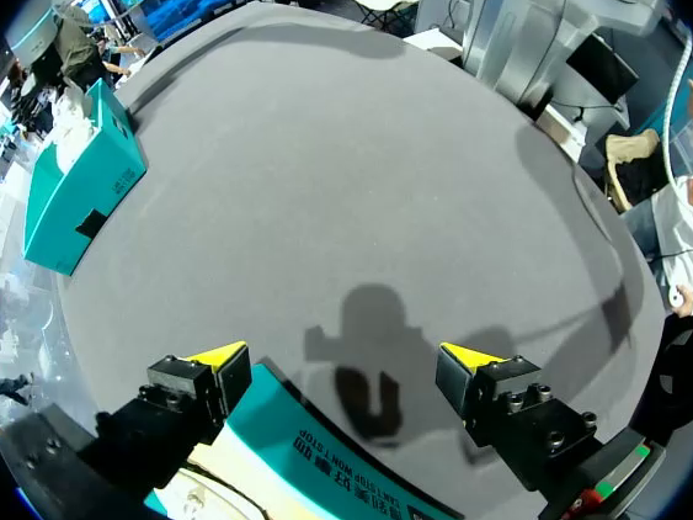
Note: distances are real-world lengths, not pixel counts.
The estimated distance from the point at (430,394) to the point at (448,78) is 537 millimetres.
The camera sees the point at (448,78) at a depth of 391 millimetres.
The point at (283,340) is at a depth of 280 millimetres.
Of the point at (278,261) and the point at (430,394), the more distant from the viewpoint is the point at (278,261).
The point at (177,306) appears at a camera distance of 292 millimetres.
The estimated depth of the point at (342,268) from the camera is 300 millimetres.
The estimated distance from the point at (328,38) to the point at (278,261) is 530 millimetres.
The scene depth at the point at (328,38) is 440 millimetres.
